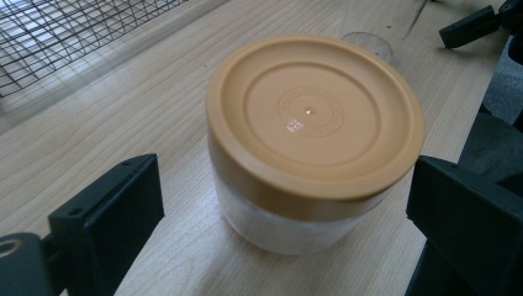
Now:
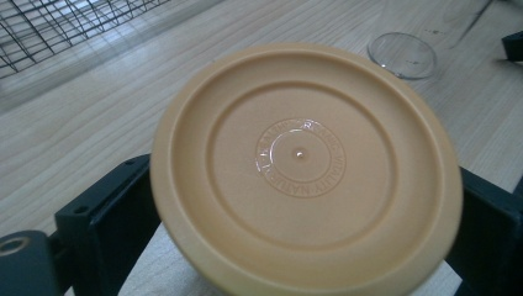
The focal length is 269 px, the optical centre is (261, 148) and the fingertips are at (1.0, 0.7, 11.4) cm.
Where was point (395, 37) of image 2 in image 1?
[356, 36]
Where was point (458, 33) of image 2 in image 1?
[406, 28]
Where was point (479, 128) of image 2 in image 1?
[432, 102]
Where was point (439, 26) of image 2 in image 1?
[391, 23]
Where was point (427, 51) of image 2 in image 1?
[384, 45]
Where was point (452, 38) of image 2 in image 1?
[401, 33]
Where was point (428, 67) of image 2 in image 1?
[387, 57]
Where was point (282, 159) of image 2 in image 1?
[298, 114]
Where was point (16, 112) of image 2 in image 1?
[25, 126]
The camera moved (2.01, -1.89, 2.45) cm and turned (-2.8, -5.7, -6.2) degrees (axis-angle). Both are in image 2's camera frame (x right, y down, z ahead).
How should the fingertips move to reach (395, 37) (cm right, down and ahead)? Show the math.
Match in image 1: (356, 36)
Lens distortion: small, but there's too little parallax to triangulate reliably
Depth by eye ≈ 19.0 cm
Right of the camera = (x − centre x) × depth ÷ focal length = (395 − 261) × 19.0 ÷ 269 = 9.5 cm
Down from the camera = (y − centre y) × depth ÷ focal length = (37 − 148) × 19.0 ÷ 269 = -7.8 cm
From the fingertips = (right, down, depth) − fingertips = (9.5, -7.8, 19.0) − (1.0, 0.7, 11.4) = (8.5, -8.5, 7.6) cm
Would closing now pinch that exact spot? no
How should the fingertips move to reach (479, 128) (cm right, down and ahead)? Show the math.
Match in image 1: (432, 102)
Lens distortion: small
Without the rotation = (432, 102) rotated by (2.8, 5.7, 6.2) degrees = (479, 106)
Shift in y = 106 − 128 = -22 px
Pixels from centre = 106 − 148 = -42 px
Depth = (focal length × move down − pixels from centre × move ahead) ÷ shift = (269 × (-1.89) − (-42) × 2.45) ÷ (-22) = (-508.41 − (-102.9)) ÷ (-22) = -405.51 ÷ (-22) = 18.4 cm
Right of the camera ≈ 15.1 cm
Down from the camera ≈ -1.3 cm
From the fingertips = (right, down, depth) − fingertips = (15.1, -1.3, 18.4) − (1.0, 0.7, 11.4) = (14.1, -2.0, 7.0) cm
Would closing now pinch that exact spot? no
